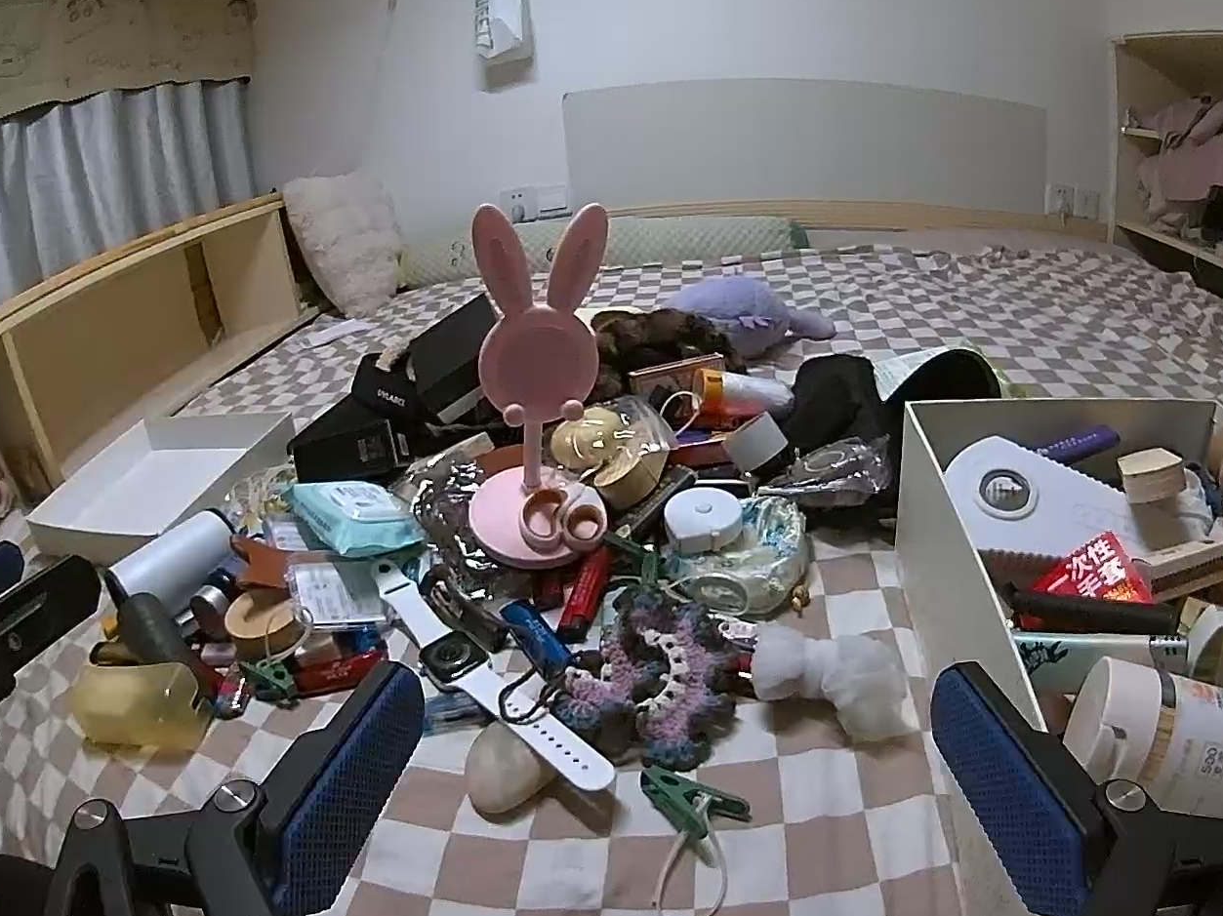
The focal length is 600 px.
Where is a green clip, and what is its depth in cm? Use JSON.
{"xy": [672, 793], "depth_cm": 24.6}
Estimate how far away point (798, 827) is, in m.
0.234
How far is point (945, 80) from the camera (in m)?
1.052
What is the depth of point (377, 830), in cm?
23.5
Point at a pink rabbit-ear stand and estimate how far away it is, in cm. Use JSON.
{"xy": [541, 352], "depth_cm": 34.8}
